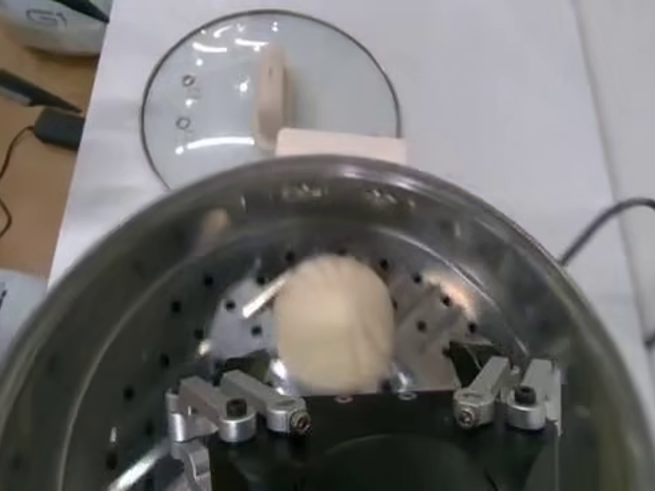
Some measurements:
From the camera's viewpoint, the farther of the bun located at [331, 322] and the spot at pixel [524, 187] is the spot at pixel [524, 187].
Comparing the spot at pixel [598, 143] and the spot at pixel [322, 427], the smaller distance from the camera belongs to the spot at pixel [322, 427].
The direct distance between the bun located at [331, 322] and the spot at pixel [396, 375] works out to 66 mm.
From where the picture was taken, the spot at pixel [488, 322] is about 269 mm away.
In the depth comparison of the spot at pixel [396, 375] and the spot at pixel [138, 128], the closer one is the spot at pixel [396, 375].
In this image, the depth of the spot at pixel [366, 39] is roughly 516 mm.
